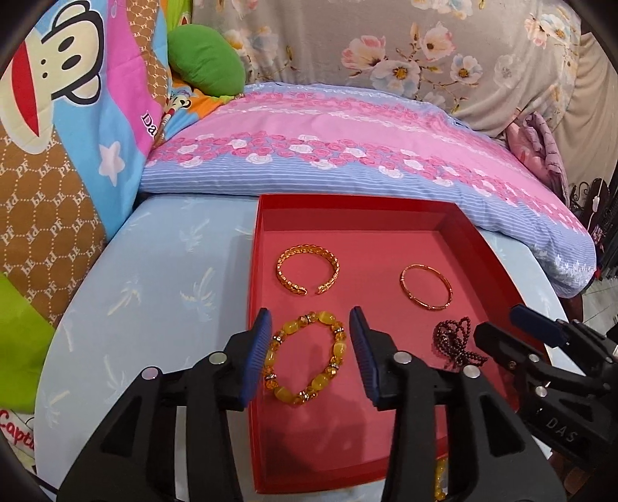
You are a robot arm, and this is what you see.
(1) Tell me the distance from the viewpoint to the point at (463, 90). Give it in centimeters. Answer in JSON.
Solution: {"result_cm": 72.5}
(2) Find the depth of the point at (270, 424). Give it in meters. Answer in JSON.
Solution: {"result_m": 0.127}
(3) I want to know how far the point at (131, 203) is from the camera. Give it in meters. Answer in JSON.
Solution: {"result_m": 0.272}
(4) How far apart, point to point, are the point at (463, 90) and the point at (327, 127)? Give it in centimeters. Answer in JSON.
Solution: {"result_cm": 87.0}
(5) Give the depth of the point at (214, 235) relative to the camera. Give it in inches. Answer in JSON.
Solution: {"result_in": 10.1}
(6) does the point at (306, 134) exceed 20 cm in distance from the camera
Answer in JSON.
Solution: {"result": true}
